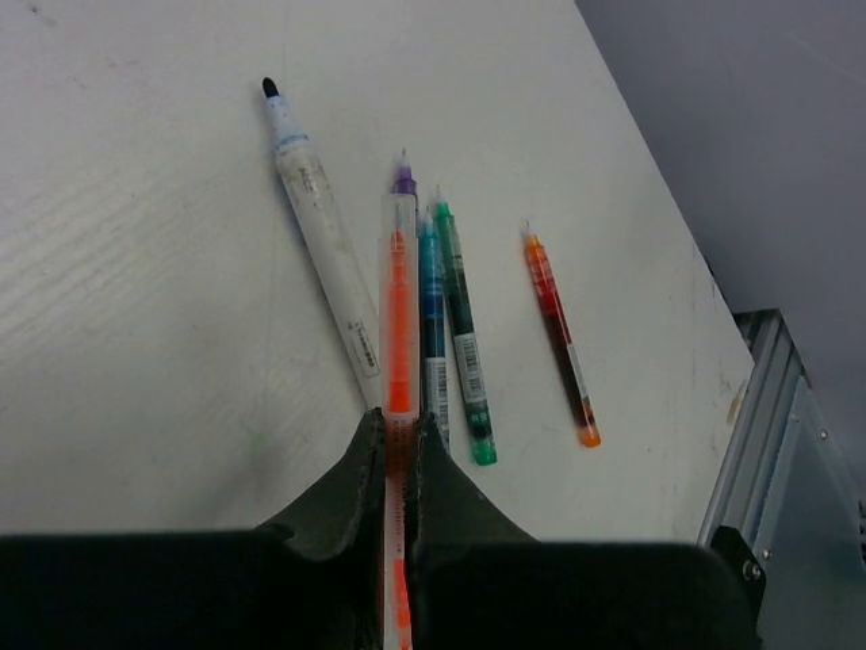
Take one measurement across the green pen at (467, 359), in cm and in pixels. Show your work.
Actual size: about 12.3 cm
Edge pixels: (438, 187), (486, 464)
Apparent size = sqrt((486 - 438)^2 + (464 - 187)^2) = 281 px
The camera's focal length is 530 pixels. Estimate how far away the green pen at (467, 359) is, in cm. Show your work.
Depth = focal length * actual size / apparent size = 530 * 12.3 / 281 = 23.2 cm
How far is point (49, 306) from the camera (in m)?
0.14
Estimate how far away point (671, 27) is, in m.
0.34
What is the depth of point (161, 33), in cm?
16.6
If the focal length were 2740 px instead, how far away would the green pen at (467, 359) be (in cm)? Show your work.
Depth = focal length * actual size / apparent size = 2740 * 12.3 / 281 = 119.9 cm
